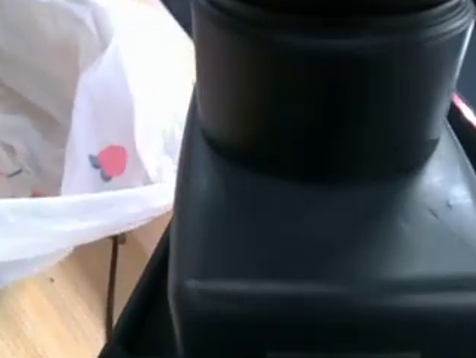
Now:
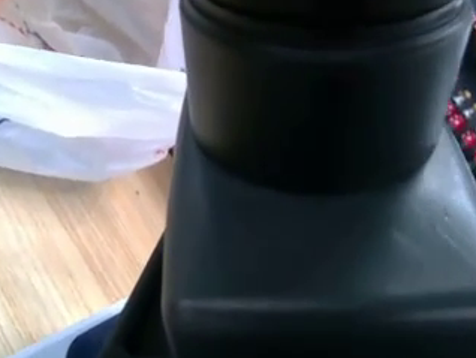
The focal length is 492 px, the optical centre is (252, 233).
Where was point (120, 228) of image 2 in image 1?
[26, 327]
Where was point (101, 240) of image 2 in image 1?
[1, 349]
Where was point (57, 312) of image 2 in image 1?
out of view
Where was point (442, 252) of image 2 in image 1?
on the gripper
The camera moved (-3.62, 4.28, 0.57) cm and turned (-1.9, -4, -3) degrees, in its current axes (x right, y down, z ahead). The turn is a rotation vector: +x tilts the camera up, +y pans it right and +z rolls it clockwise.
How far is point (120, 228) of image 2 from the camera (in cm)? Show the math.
Match in image 1: (26, 327)
Lens distortion: small
Corrected for the turn = (26, 327) rotated by (1.9, 4, 3) degrees = (63, 297)
Disparity in y = 297 - 228 = 69 px
Pixels from centre = 297 - 233 = 64 px
Depth = (focal length × move down - pixels from centre × move ahead) / disparity = (492 × 4.28 - 64 × 0.57) / 69 = (2105.76 - 36.48) / 69 = 2069.28 / 69 = 30.0 cm
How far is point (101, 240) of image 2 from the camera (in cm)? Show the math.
Match in image 1: (1, 349)
Lens distortion: small
Corrected for the turn = (1, 349) rotated by (1.9, 4, 3) degrees = (39, 317)
Disparity in y = 317 - 240 = 77 px
Pixels from centre = 317 - 233 = 84 px
Depth = (focal length × move down - pixels from centre × move ahead) / disparity = (492 × 4.28 - 84 × 0.57) / 77 = (2105.76 - 47.88) / 77 = 2057.88 / 77 = 26.7 cm
